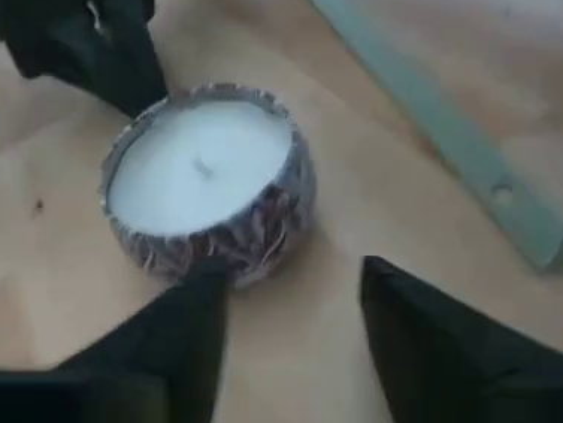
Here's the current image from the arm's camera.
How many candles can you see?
There is one candle.
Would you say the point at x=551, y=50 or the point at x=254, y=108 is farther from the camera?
The point at x=551, y=50
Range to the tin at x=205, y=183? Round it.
~0.13 meters
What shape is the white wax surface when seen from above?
The white wax surface is round.
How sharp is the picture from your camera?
Soft and blurry
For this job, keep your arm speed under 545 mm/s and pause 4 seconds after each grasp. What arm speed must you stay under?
545 mm/s
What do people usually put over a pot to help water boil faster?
A lid
